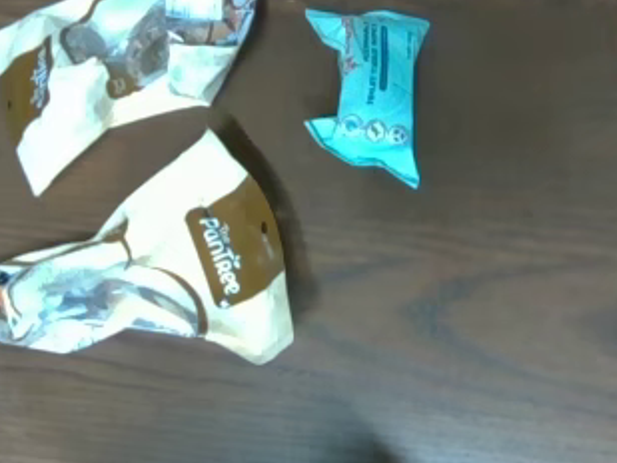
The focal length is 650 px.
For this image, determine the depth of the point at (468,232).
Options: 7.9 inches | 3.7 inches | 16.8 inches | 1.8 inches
16.8 inches

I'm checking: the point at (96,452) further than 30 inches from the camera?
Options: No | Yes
No

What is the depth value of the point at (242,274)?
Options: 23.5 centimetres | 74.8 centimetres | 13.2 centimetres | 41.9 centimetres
41.9 centimetres

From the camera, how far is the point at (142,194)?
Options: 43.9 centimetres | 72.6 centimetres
43.9 centimetres

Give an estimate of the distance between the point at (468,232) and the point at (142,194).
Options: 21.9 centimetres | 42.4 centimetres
21.9 centimetres

